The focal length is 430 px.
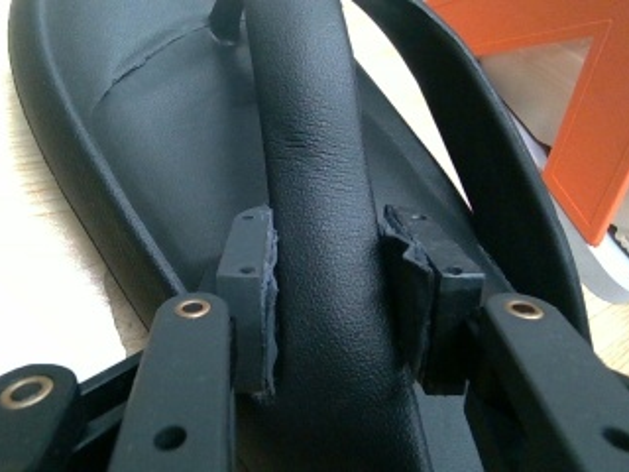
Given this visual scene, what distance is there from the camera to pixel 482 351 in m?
0.073

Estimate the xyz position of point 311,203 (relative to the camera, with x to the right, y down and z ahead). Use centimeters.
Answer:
(-0.1, -0.7, 9.6)

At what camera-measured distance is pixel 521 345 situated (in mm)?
64

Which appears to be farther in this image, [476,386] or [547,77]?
[547,77]

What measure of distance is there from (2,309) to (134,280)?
3.7 centimetres

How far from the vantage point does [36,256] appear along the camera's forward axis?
10.4 cm

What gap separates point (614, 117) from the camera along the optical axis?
0.172 m

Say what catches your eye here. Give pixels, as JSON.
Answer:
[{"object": "sole", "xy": [156, 126]}]

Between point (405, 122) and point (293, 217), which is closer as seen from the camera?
point (293, 217)

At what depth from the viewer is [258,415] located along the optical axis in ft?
0.280

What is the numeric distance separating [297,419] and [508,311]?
4.4cm

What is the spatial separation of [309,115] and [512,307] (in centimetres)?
5.9

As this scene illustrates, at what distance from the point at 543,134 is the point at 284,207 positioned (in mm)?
169

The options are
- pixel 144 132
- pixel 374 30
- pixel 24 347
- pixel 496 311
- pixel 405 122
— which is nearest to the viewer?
pixel 496 311

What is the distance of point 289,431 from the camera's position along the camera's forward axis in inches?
3.32

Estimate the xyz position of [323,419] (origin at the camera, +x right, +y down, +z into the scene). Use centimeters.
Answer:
(0.2, 3.6, 8.4)

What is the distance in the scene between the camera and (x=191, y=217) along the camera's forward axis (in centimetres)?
11.2

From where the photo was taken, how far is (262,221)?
9.5 centimetres
